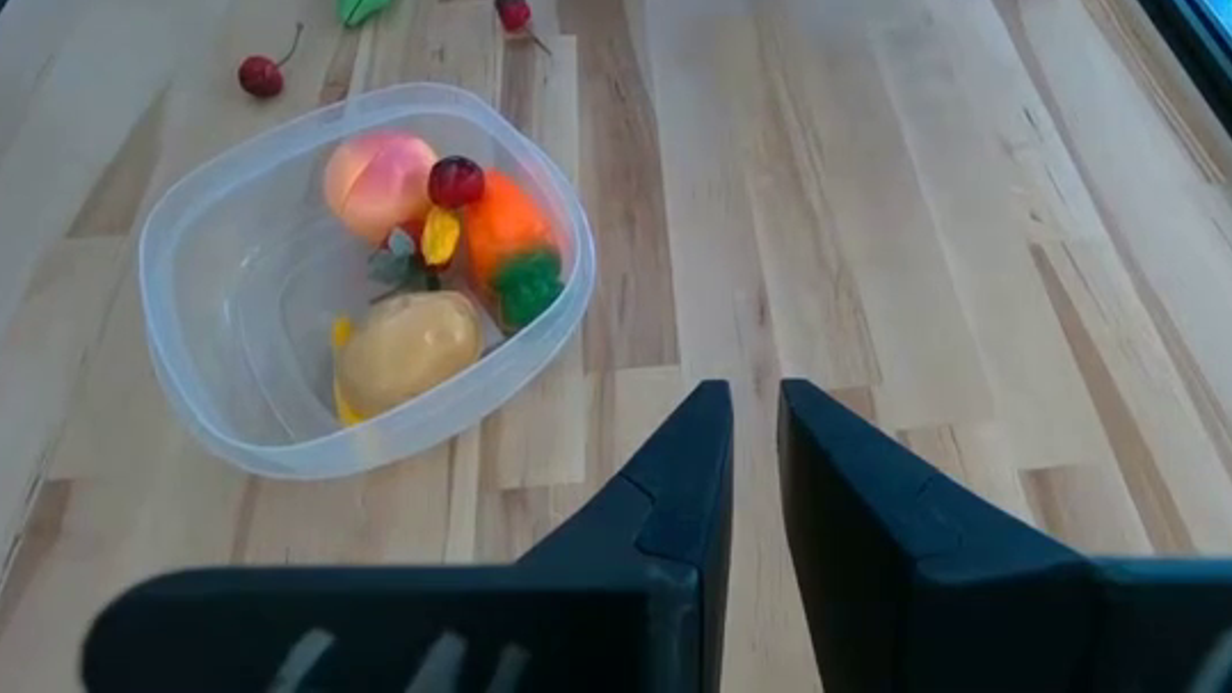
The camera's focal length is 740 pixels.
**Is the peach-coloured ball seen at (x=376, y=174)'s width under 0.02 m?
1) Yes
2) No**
2)

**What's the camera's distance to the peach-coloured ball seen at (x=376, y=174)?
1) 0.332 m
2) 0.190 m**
1)

